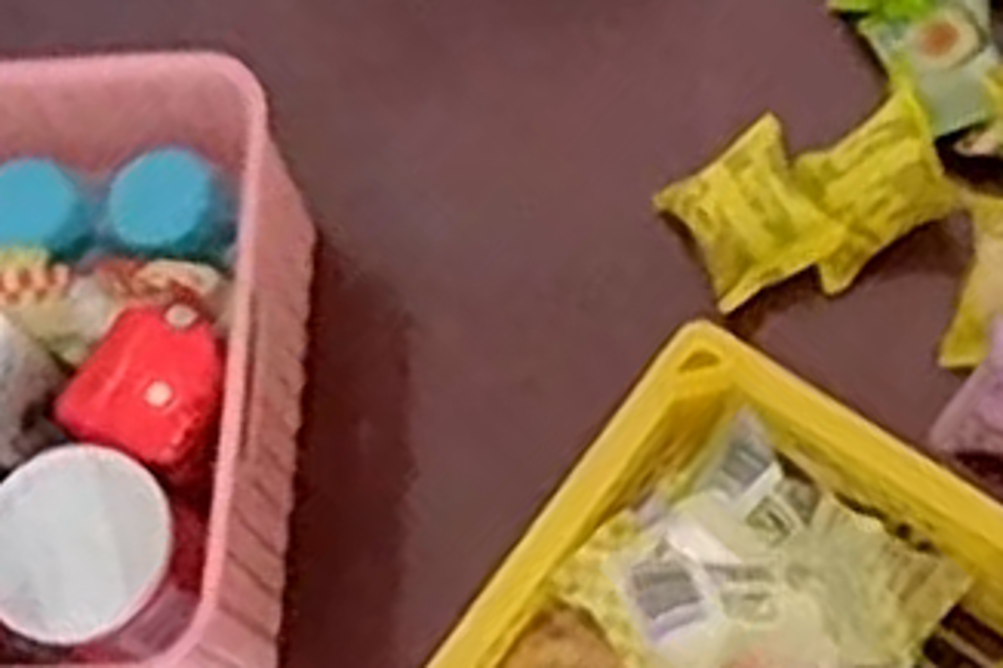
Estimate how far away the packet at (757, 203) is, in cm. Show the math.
Edges: (732, 139), (811, 272)
Actual span ≈ 6.2 cm
Apparent span = √((811 − 732)² + (272 − 139)²) = 155 px
Focal length ≈ 1950 px
Depth = focal length × actual span / apparent span = 1950 × 6.2 / 155 = 78.0 cm
